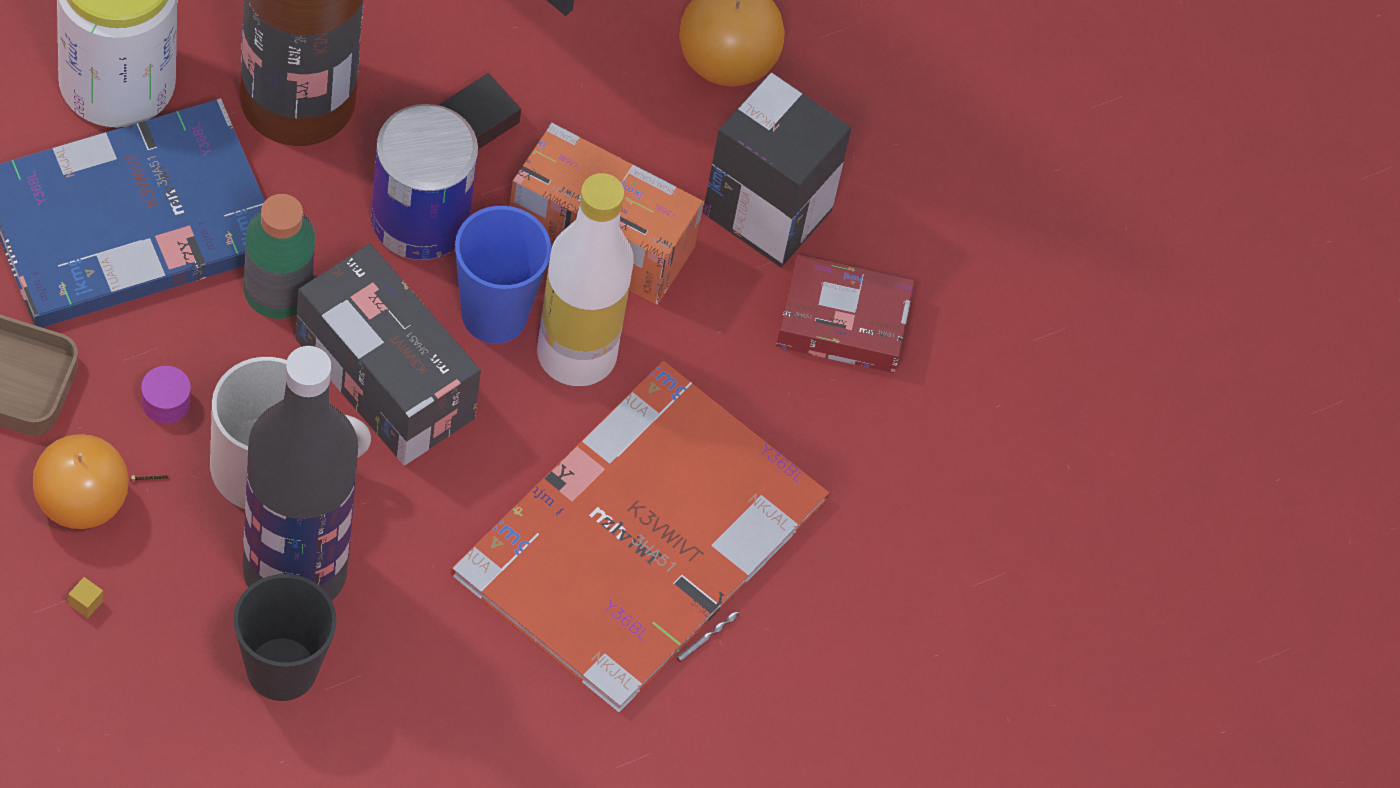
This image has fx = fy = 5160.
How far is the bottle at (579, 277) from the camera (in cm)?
369.5
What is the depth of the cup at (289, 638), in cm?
371.0
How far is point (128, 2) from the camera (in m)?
3.766
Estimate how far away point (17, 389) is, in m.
3.772
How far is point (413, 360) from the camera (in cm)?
373.2
